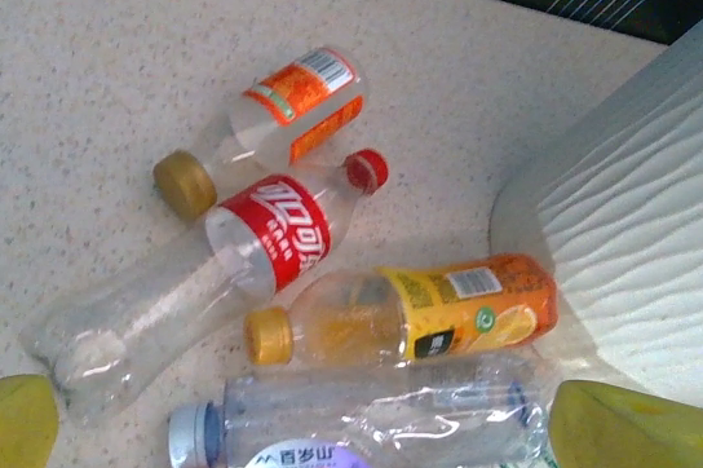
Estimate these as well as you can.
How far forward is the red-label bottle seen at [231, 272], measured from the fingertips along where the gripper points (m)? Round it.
That'd be 0.15 m.

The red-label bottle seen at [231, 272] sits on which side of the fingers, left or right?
Pretty sure it's left.

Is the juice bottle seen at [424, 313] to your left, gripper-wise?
No

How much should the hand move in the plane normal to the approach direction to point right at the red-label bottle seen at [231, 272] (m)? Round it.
Shift 0.04 m to the left and 0.07 m down.

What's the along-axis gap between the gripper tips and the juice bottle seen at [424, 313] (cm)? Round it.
Still 16 cm.

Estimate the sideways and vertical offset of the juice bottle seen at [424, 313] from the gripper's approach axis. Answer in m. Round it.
The alignment correction needed for the juice bottle seen at [424, 313] in the end effector's frame is 0.07 m to the right and 0.10 m down.

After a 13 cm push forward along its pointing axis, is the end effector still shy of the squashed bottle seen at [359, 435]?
No

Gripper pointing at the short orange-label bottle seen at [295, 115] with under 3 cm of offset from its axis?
Yes

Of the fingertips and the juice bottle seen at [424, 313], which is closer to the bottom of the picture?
The fingertips are closer to the bottom edge than the juice bottle seen at [424, 313].

